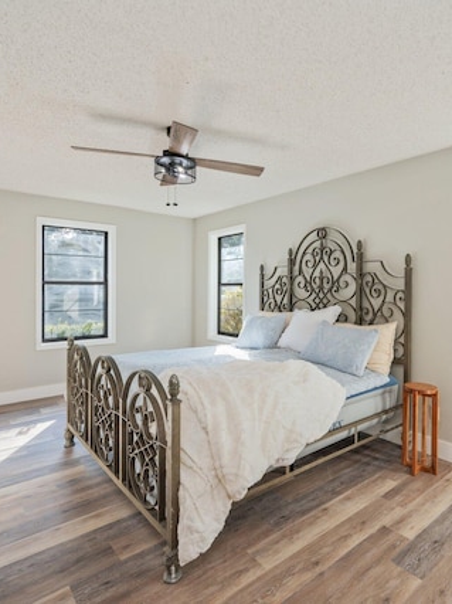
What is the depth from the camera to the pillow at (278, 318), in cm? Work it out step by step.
Opposite edges: (255, 315), (293, 315)
Actual span across the view ≈ 42.0 cm
Span in pixels = 293 - 255 = 38 px
Focal length ≈ 390 px
Distance from the camera = focal length × actual span / span in pixels = 390 × 42.0 / 38 = 431.1 cm
